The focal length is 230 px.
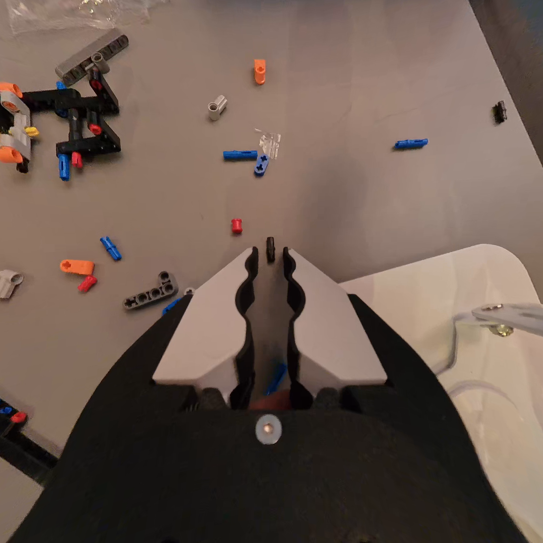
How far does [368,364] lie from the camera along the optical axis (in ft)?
0.221

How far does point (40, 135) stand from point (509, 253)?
0.340 metres

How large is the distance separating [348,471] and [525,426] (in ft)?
0.623

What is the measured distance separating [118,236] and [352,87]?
0.207m

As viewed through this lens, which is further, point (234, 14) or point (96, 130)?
point (234, 14)

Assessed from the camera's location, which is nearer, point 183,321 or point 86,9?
point 183,321

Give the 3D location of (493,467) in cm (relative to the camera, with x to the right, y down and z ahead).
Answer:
(13.7, 12.1, 14.1)

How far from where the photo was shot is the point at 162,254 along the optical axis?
0.151 metres

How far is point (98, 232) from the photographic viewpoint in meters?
0.149

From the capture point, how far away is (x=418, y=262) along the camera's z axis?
0.160 metres

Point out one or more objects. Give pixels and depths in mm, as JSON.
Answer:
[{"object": "small black pin", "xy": [270, 248], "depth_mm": 151}, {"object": "red bush", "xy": [236, 226], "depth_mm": 150}, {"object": "white plate", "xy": [440, 293], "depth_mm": 157}]

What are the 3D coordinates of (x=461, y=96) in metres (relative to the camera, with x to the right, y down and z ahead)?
(0.156, -0.144, 0.187)

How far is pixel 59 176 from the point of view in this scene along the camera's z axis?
143mm

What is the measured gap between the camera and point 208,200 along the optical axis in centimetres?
15.9

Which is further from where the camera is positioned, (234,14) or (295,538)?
(234,14)

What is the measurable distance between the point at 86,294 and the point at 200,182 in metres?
0.103

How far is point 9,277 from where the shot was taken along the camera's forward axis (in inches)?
5.27

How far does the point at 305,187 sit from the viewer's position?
0.543 ft
